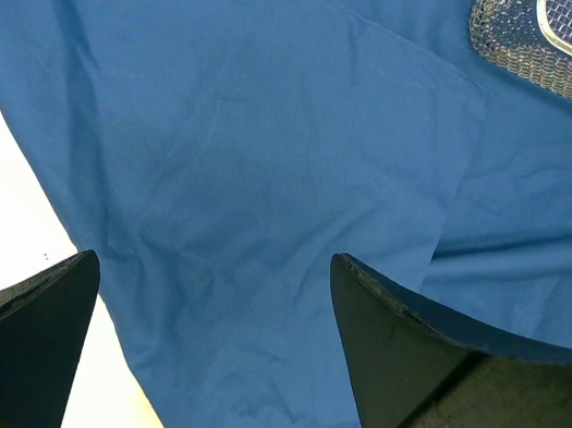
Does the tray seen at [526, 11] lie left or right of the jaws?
Easy: right.

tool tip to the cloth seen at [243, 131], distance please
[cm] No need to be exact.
16 centimeters in a straight line.

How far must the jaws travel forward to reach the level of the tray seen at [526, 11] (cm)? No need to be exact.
Close to 16 centimeters.

